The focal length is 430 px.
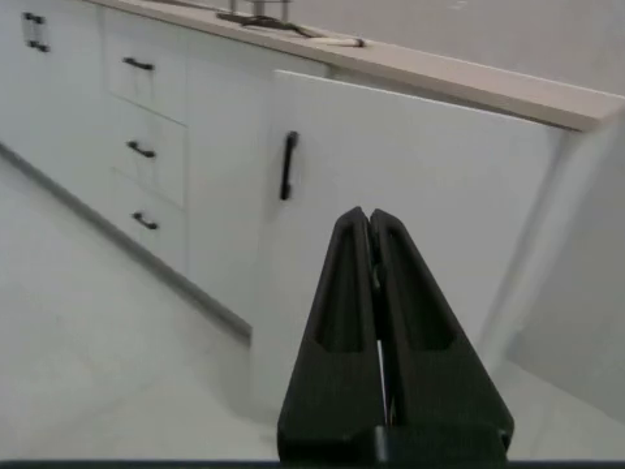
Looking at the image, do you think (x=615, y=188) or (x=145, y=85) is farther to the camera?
(x=145, y=85)

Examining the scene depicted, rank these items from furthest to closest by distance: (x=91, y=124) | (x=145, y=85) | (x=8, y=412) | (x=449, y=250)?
1. (x=91, y=124)
2. (x=145, y=85)
3. (x=8, y=412)
4. (x=449, y=250)

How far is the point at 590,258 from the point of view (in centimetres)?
102.7

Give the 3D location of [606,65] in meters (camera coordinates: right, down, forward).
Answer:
(0.670, -0.385, 0.911)

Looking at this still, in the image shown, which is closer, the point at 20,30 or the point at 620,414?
the point at 620,414

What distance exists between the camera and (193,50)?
985 millimetres

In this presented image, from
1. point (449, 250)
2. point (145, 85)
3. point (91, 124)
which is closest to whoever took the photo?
point (449, 250)

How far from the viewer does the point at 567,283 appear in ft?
3.559

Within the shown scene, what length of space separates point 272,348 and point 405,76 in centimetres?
61.8

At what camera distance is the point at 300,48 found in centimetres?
75.2

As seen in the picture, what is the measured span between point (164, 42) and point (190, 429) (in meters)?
0.891

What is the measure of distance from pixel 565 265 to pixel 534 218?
0.643m

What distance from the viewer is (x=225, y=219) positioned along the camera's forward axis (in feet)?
3.591

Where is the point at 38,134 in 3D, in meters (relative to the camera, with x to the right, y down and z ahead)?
(-1.092, -0.398, 1.759)

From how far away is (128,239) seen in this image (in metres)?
1.465

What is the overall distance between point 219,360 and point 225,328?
0.103m

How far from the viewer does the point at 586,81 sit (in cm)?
92.7

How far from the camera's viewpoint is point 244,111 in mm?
921

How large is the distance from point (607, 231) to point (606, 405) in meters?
0.471

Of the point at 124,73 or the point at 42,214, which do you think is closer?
the point at 124,73

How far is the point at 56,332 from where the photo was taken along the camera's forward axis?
3.608 feet

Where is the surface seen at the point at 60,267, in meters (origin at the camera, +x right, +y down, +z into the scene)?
(-0.751, 0.100, 1.315)

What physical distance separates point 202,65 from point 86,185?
888 mm
